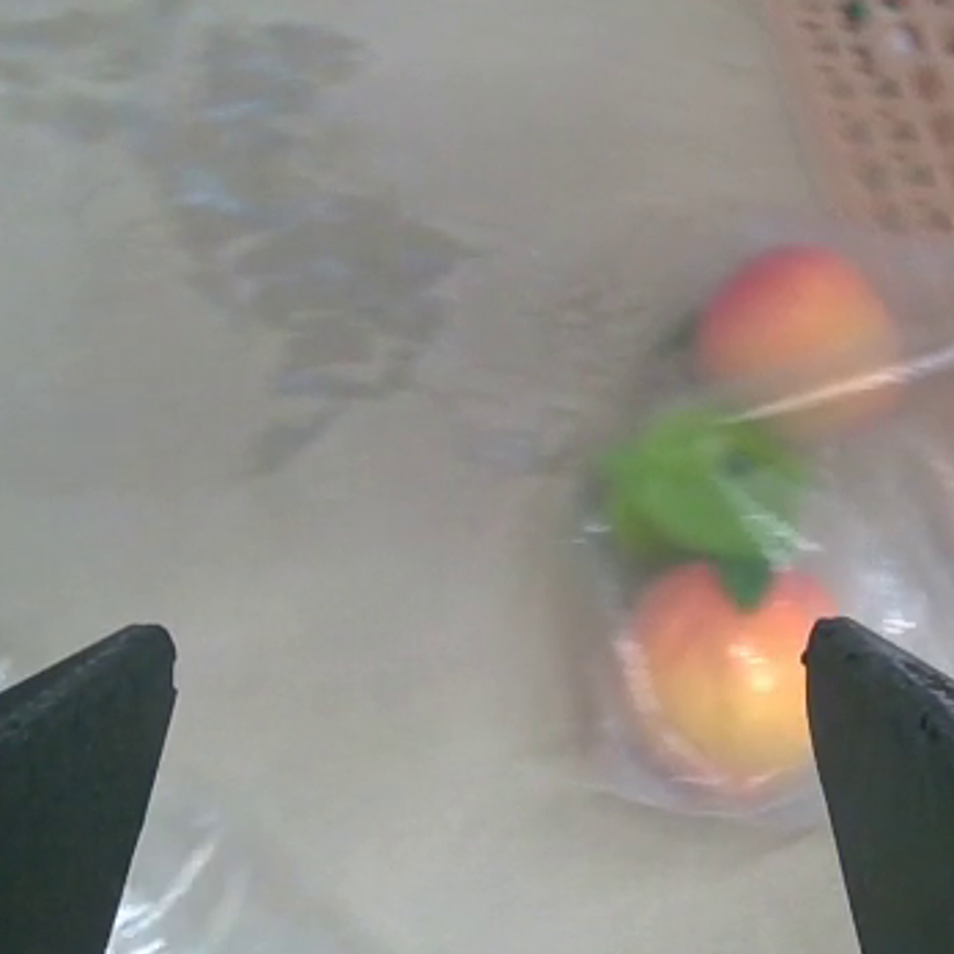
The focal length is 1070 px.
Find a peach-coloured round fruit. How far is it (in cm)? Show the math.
Pixel: (711, 667)
Edges: (703, 780), (733, 602)
Apparent size = sqrt((733 - 703)^2 + (780 - 602)^2) = 181 px
True size: about 5.5 cm
Depth = focal length * true size / apparent size = 1070 * 5.5 / 181 = 32.5 cm
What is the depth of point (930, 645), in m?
0.43
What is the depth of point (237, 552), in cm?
32.7
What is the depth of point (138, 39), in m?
0.36
